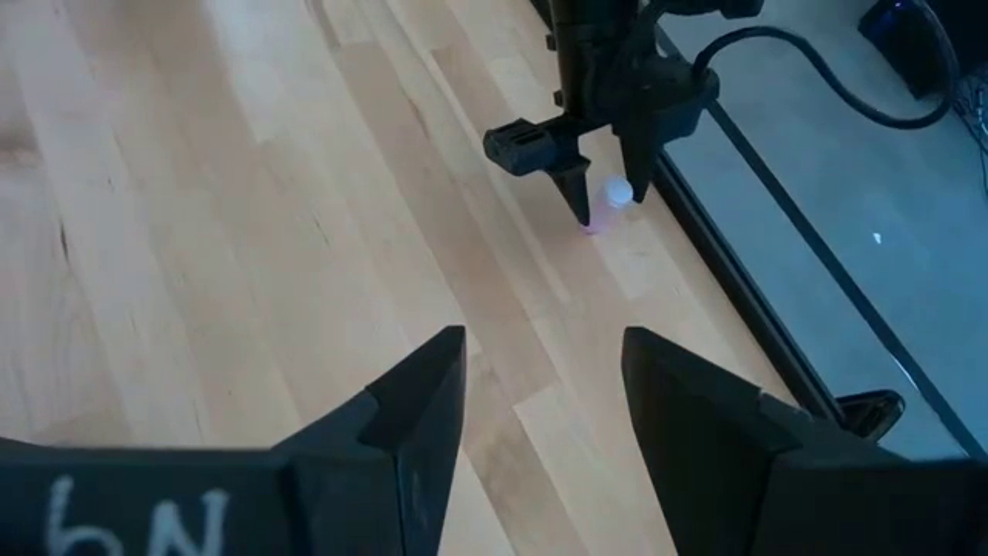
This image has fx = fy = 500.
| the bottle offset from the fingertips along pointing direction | 31.2 cm |
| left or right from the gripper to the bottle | right |
